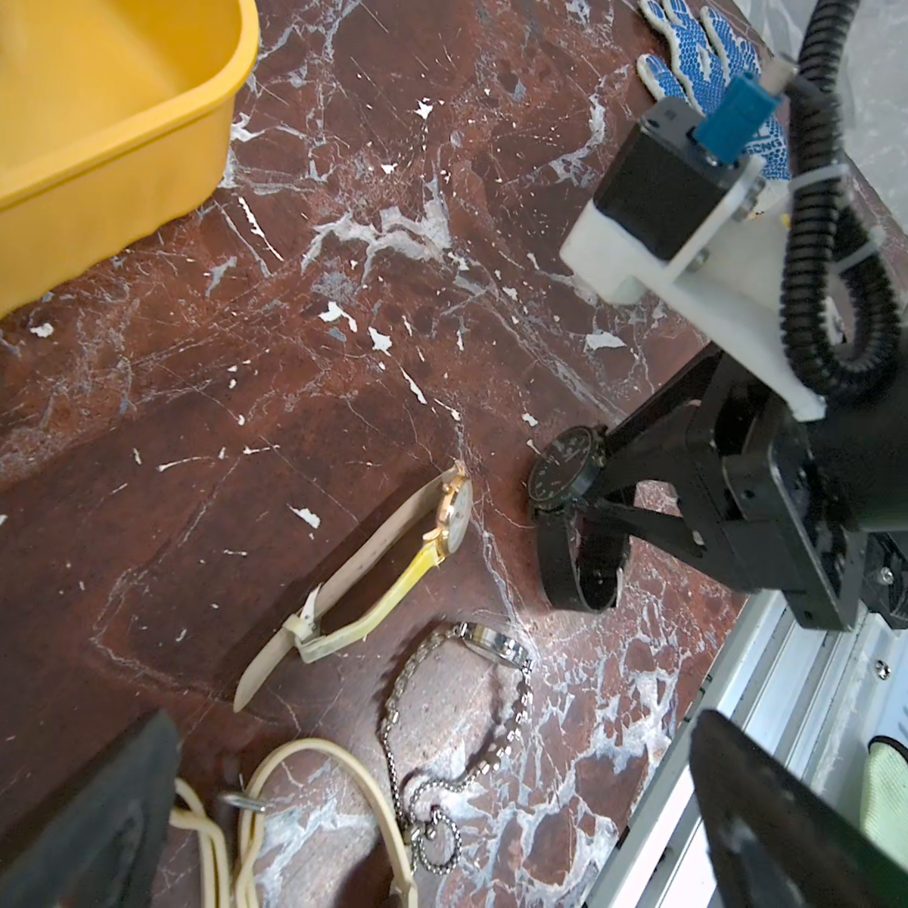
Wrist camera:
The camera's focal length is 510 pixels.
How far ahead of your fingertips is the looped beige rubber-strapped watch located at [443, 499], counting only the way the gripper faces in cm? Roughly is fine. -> 11 cm
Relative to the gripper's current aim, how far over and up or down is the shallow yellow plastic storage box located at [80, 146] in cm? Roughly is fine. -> 10 cm left and 10 cm up
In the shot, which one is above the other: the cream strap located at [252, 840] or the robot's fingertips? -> the robot's fingertips
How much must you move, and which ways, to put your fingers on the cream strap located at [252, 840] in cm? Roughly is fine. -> 5 cm left, 8 cm down and 2 cm forward
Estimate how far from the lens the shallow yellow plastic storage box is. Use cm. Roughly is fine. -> 14 cm
